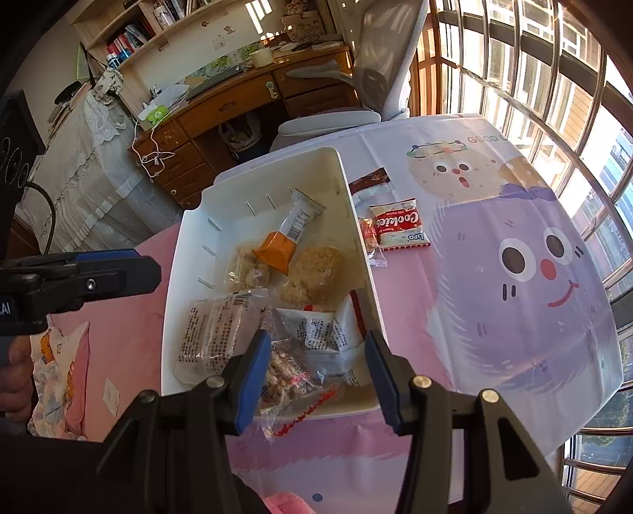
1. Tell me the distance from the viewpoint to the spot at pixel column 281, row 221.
roughly 14.9 in
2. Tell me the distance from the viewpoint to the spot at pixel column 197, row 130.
roughly 36.1 in
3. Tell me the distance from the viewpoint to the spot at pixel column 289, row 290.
roughly 11.4 in
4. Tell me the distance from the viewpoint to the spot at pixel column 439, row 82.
roughly 23.6 in
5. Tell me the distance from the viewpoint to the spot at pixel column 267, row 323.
roughly 10.6 in
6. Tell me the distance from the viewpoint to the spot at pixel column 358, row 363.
roughly 8.1 in
